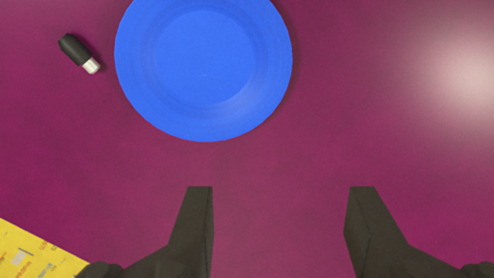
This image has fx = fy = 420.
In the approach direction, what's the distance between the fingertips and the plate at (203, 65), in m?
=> About 0.309m
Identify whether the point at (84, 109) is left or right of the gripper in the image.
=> Left
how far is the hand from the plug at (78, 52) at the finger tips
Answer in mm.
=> About 337mm
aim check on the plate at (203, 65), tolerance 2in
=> No
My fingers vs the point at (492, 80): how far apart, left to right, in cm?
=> Right 25.3cm
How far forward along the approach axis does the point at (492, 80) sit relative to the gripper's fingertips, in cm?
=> About 32.6cm
